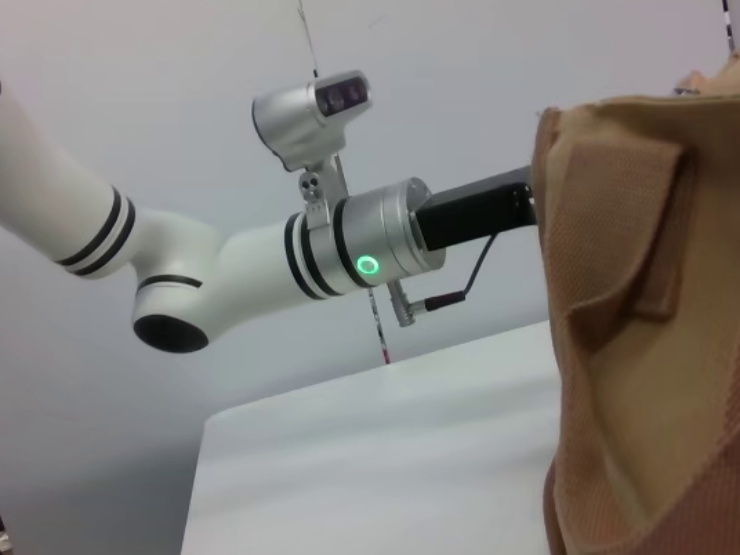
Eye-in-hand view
direct distance the surface at (x=627, y=44)–the surface at (x=131, y=443) (m)	0.640
deeper object, the surface at (x=460, y=399) vs the surface at (x=177, y=510)	surface at (x=177, y=510)
range offset the surface at (x=627, y=44) behind the surface at (x=419, y=409) (m)	0.149
distant one of the surface at (x=160, y=309), the surface at (x=131, y=443)	surface at (x=131, y=443)
